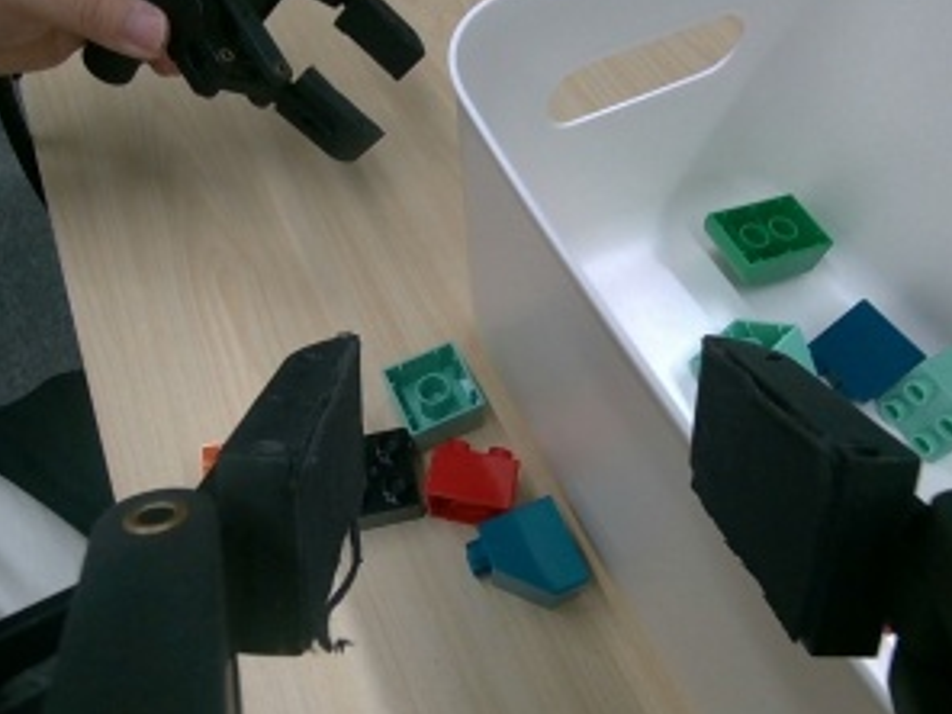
Nudge the red block seen at (471, 477) a little leftward in the picture: are the green block seen at (770, 236) and the red block seen at (471, 477) then closer together or further apart? further apart
To widen the gap between the green block seen at (770, 236) and the red block seen at (471, 477) by moving only the red block seen at (471, 477), should it be shoved right or left in the image? left
Scanning the photo from top to bottom, do you reach the green block seen at (770, 236) before the red block seen at (471, 477)? yes
